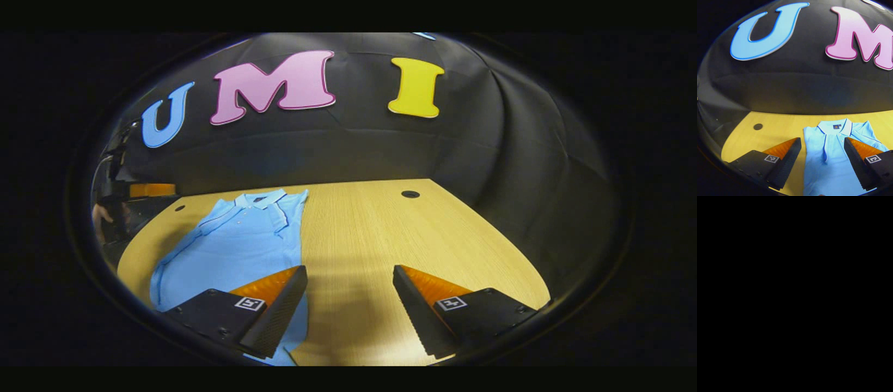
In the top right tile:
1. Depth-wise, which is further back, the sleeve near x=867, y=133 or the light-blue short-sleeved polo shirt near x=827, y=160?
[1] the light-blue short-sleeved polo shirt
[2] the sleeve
2
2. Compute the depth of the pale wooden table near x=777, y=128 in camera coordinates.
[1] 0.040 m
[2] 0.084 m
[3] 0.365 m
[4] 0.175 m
3
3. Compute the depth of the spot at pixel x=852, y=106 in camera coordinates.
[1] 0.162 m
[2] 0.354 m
2
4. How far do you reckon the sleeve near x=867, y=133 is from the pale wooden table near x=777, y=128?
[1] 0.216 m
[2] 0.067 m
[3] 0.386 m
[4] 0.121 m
3
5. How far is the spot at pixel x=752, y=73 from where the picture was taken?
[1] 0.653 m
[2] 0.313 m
2
